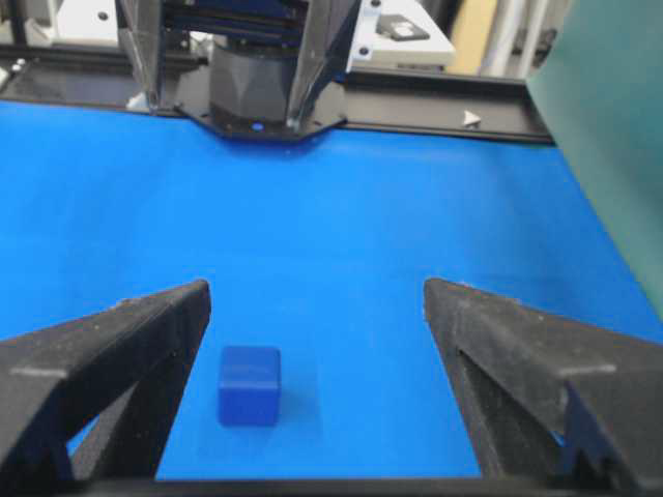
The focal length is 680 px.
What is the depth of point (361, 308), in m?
0.536
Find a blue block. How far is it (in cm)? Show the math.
Location: (250, 386)
Opposite edges: (249, 347), (249, 426)
Size in pixels = 426 − 347 = 79 px
Actual size ≈ 5.0 cm
Depth = focal length × actual size ÷ size in pixels = 680 × 5.0 ÷ 79 = 43.0 cm
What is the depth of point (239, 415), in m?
0.426
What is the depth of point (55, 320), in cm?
49.2
